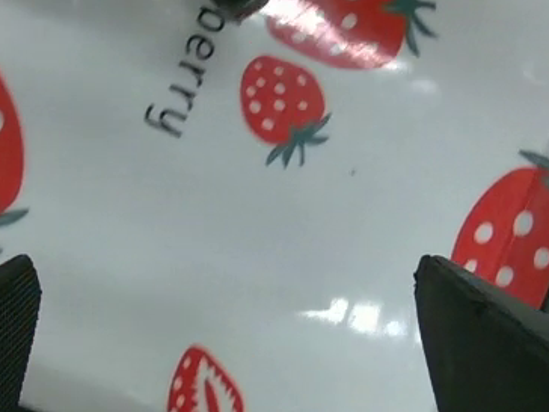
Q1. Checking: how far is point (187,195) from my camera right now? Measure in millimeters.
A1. 255 millimeters

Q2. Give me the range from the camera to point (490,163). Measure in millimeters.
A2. 263 millimeters

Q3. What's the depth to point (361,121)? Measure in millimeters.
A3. 258 millimeters

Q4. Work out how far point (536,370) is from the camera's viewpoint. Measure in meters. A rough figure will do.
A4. 0.10 meters

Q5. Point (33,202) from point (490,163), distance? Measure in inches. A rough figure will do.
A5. 7 inches

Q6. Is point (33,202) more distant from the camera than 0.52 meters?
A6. No

